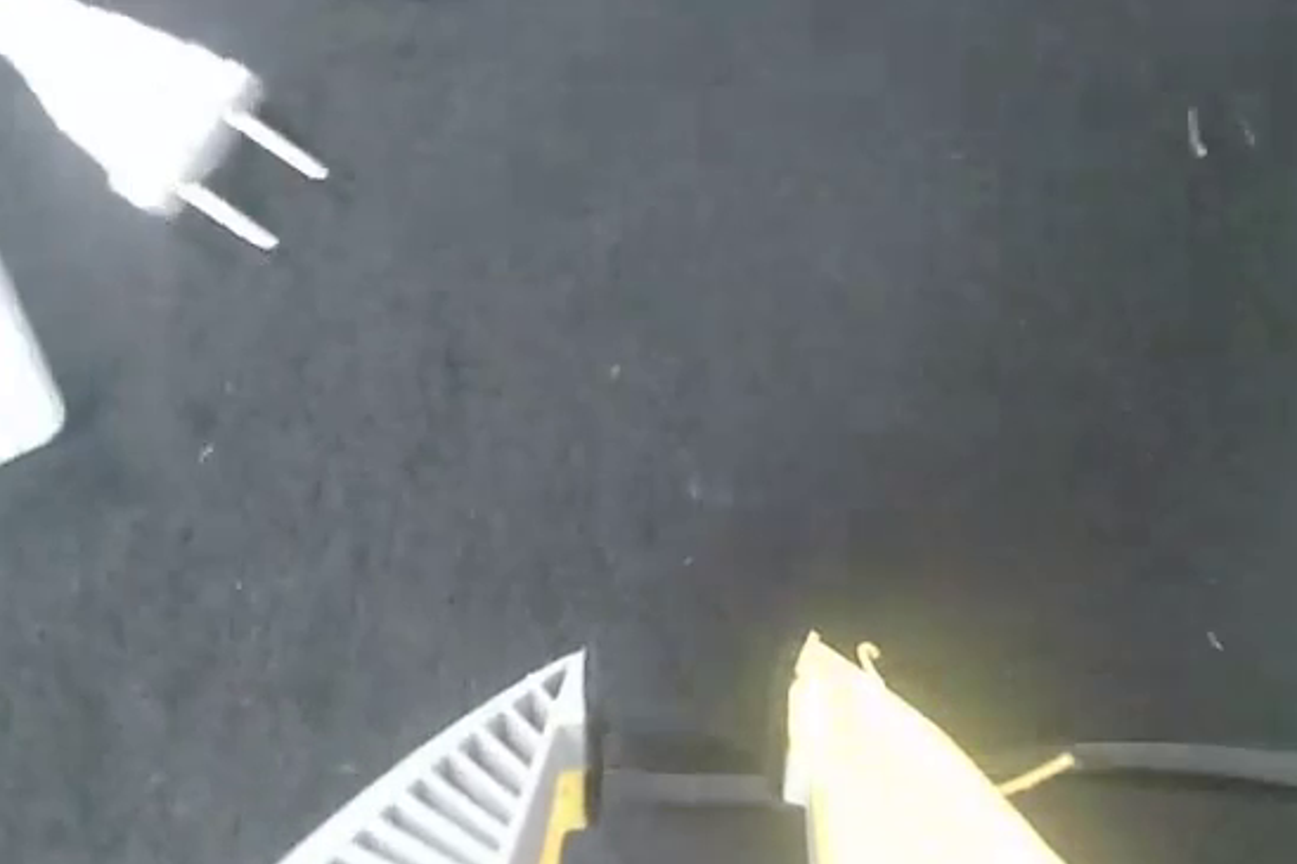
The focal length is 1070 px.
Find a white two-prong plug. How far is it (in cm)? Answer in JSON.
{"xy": [152, 102], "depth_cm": 15.7}
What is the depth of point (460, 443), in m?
0.160
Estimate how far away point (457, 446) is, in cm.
16.0
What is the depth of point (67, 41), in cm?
15.8
